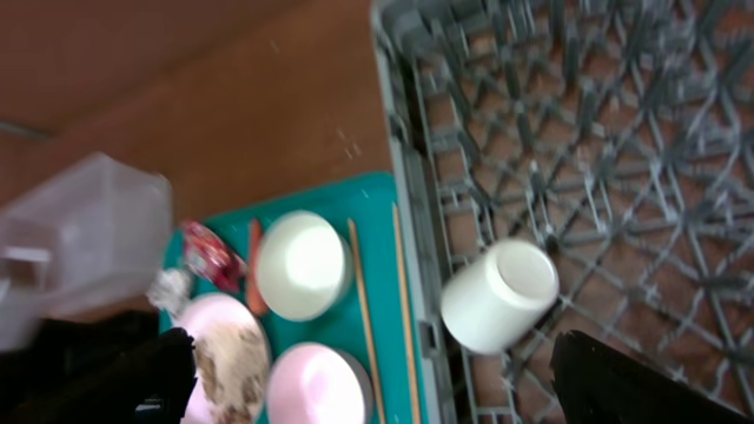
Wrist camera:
Prompt: To close up the space between the gripper and the wooden stick seen at x=351, y=225, which way should the gripper move sideways?
Response: left

Prompt: Need to move the gripper away from the pink bowl seen at x=321, y=386 — which way sideways should it go?
Response: right

Prompt: Considering only the image's vertical axis, to reach the wooden stick seen at x=351, y=225, which way does the pink bowl seen at x=321, y=386 need to move?
Response: up

